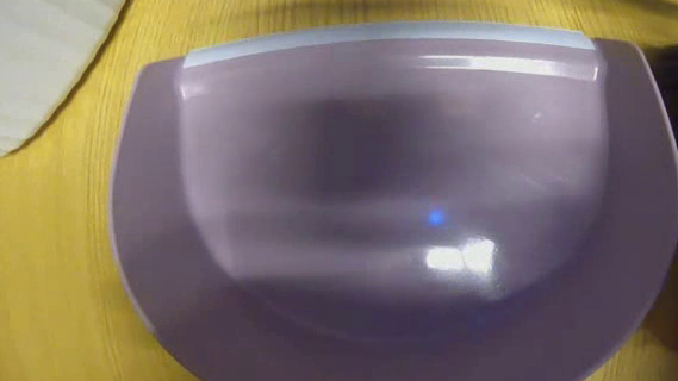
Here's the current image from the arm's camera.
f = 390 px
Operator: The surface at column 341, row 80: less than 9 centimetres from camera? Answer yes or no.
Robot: No
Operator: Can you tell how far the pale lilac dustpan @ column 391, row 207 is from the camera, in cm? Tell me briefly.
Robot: Around 12.9 centimetres.
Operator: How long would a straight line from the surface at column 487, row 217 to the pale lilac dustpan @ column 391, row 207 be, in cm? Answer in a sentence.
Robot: They're about 3.4 centimetres apart.
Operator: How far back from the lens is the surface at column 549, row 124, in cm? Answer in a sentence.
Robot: The surface at column 549, row 124 sits about 12.3 centimetres away.
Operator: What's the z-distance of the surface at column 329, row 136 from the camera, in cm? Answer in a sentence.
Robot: It's roughly 13.6 centimetres from the lens.
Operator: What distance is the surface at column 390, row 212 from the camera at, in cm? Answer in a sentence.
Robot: I'd estimate 12.9 centimetres.
